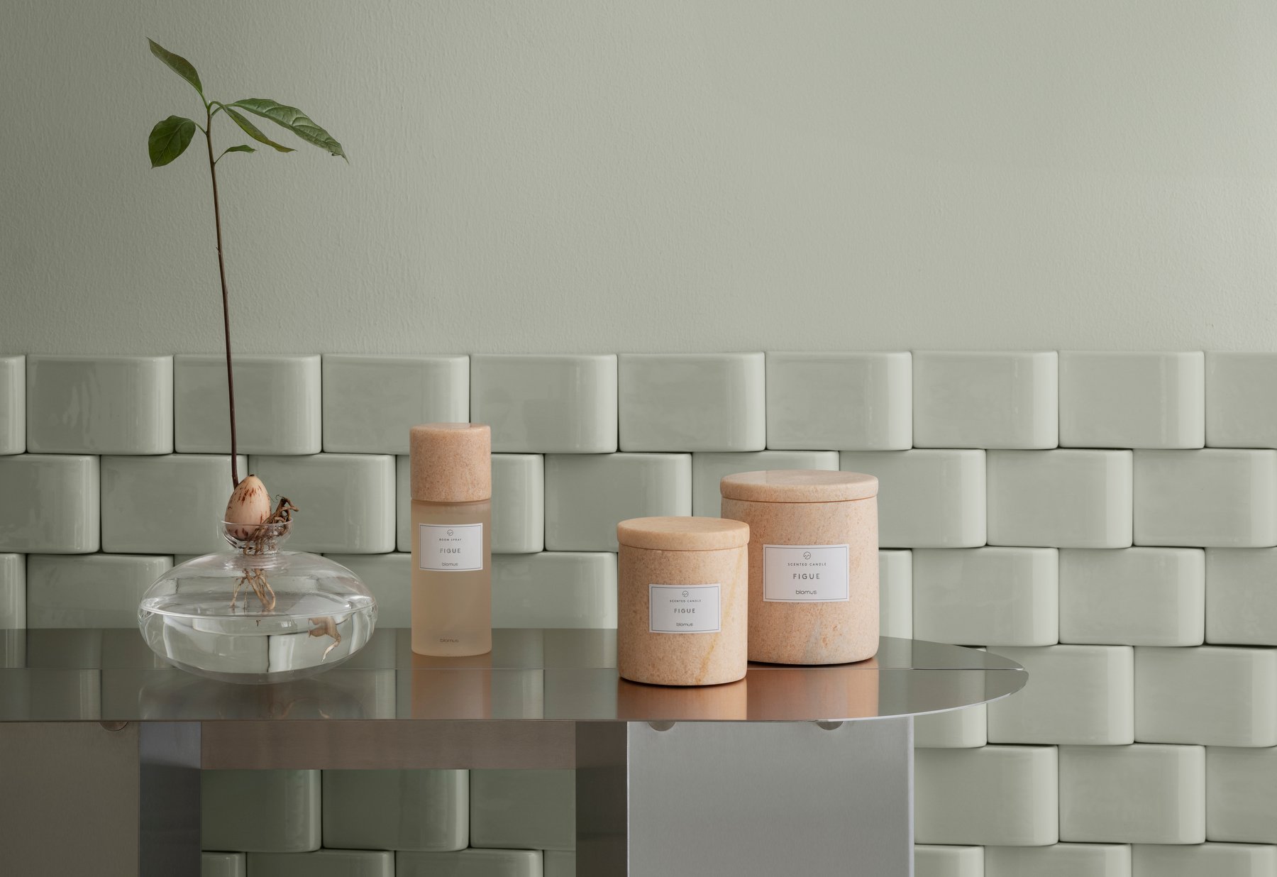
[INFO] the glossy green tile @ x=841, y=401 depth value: 1.17 meters
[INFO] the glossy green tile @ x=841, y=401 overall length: 0.09 meters
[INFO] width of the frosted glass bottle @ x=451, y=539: 0.04 meters
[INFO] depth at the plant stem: 1.07 meters
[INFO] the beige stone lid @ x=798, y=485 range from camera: 1.04 meters
